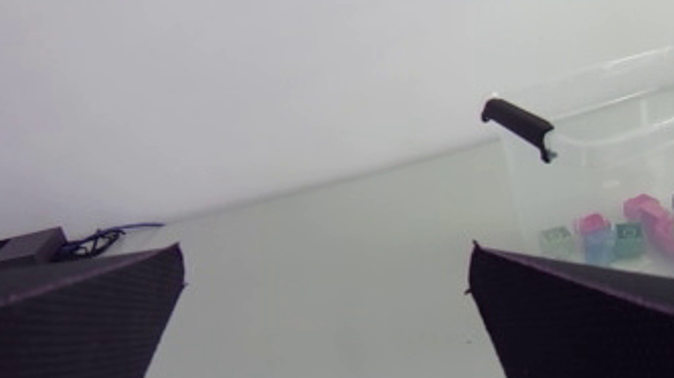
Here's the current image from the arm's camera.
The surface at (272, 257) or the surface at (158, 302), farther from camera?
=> the surface at (272, 257)
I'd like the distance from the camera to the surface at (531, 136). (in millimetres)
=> 298 mm
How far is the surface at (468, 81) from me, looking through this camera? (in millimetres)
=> 748 mm
